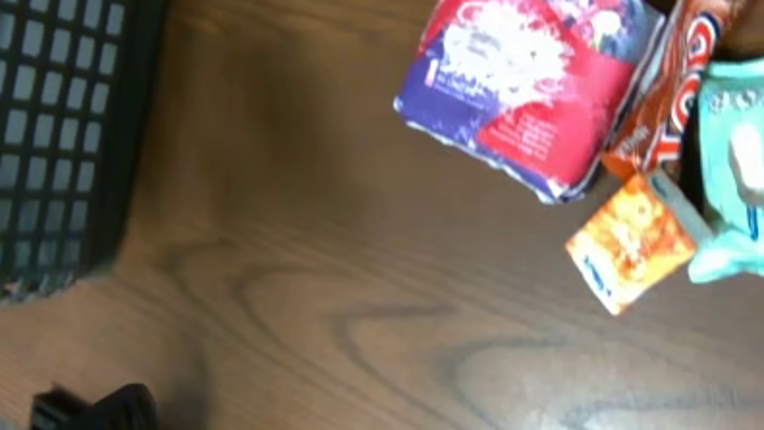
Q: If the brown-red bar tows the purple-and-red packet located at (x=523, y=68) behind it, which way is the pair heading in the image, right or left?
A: right
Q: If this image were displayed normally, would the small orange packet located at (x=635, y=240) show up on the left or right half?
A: right
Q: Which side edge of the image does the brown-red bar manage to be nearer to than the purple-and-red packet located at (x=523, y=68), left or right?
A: right
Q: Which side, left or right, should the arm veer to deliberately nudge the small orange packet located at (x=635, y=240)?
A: right
